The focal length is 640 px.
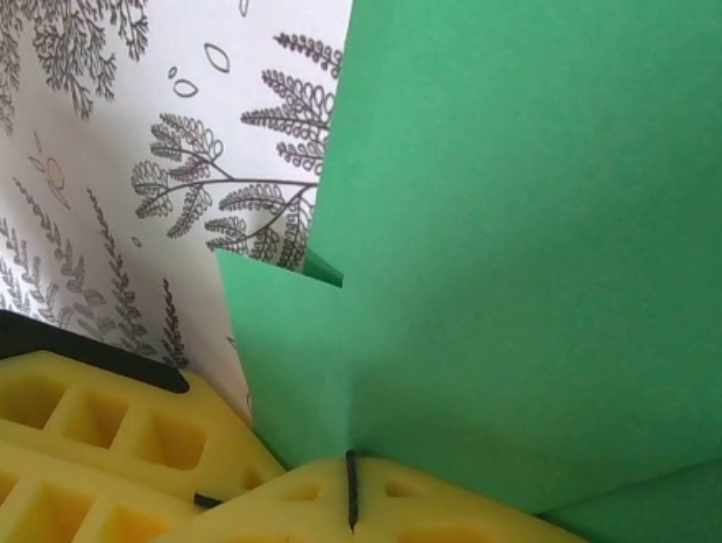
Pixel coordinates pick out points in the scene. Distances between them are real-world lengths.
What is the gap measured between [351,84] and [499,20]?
0.066 ft

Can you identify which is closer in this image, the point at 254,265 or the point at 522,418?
the point at 522,418

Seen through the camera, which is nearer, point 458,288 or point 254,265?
point 458,288

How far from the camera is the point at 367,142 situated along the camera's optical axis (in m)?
0.071

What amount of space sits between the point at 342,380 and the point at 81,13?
0.251 feet

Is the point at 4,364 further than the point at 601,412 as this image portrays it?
Yes

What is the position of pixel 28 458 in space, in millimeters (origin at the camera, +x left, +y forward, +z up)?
(48, 92, -27)

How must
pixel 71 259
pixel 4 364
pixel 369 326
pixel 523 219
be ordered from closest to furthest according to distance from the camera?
pixel 523 219, pixel 369 326, pixel 4 364, pixel 71 259

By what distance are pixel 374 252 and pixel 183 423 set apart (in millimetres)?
54

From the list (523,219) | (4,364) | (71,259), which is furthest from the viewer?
(71,259)

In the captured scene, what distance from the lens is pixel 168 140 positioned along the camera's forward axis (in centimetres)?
10.1

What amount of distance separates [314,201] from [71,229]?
0.281 ft

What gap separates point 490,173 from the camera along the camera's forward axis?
0.198ft

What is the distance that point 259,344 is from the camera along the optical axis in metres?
0.101

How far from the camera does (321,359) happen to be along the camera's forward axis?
3.56 inches

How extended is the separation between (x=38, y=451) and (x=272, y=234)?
0.154 feet

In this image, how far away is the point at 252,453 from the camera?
10.8 cm

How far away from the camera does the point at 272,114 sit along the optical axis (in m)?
0.081

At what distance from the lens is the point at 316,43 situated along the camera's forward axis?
72 mm

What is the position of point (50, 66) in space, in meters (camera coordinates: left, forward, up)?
(0.061, 0.122, 0.040)

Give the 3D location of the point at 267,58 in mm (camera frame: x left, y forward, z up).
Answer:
(12, 78, 26)

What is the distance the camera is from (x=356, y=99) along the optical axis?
70 millimetres
